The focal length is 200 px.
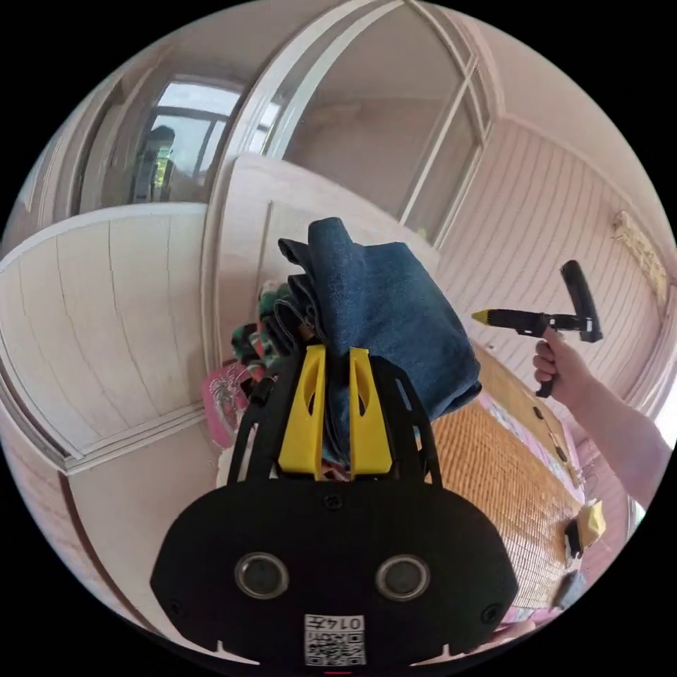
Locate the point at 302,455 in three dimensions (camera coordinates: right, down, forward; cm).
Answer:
(-1.3, 3.8, 6.3)

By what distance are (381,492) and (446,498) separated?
0.021 metres

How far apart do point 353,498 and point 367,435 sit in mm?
26

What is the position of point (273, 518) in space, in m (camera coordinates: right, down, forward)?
(-0.018, 0.047, 0.040)

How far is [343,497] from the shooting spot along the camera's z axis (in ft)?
0.152

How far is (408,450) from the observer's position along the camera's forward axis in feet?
0.210

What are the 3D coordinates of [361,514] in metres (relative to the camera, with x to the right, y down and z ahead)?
(0.006, 0.046, 0.042)

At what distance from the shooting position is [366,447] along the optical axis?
0.066 m

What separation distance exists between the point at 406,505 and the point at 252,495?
0.147 feet

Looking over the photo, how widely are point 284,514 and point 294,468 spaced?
0.060 feet

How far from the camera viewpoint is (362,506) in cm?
4.4

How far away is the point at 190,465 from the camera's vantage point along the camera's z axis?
0.529m

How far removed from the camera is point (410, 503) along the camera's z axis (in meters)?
0.044

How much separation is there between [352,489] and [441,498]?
27mm

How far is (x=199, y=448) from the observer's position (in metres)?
0.592

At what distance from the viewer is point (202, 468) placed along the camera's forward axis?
0.545 metres

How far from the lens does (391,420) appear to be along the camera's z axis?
75 millimetres
